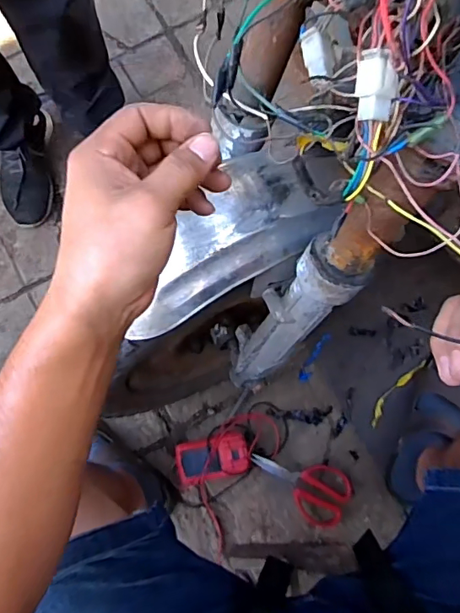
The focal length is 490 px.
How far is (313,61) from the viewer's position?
0.301 meters

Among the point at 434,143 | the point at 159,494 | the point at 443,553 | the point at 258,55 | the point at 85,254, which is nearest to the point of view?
the point at 85,254

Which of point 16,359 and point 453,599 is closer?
point 16,359

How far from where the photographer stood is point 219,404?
97.1cm

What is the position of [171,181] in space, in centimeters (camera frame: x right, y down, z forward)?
(-3.2, -6.9, 26.7)

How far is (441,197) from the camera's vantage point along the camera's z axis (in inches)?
27.14

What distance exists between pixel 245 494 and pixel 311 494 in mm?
122

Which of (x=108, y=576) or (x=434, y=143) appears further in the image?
(x=108, y=576)

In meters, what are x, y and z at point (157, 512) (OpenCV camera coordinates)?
(-0.081, 0.228, 0.554)

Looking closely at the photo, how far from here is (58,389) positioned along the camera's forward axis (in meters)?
0.277

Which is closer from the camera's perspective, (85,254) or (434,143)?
(85,254)

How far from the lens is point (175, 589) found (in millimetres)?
496

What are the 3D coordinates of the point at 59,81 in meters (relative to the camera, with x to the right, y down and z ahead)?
(-0.308, -0.407, 0.871)

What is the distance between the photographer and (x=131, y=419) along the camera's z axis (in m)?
0.968

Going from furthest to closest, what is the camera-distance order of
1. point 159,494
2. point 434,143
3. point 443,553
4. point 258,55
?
point 159,494, point 443,553, point 258,55, point 434,143

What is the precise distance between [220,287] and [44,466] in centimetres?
23.6

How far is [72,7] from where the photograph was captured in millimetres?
709

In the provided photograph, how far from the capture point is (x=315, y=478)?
0.933 metres

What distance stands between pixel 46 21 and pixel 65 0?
5.2 cm

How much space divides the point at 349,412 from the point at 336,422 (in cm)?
3.3

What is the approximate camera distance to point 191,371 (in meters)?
0.847

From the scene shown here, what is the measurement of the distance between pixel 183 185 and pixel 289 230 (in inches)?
8.28

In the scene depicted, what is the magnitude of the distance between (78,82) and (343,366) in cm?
72.1
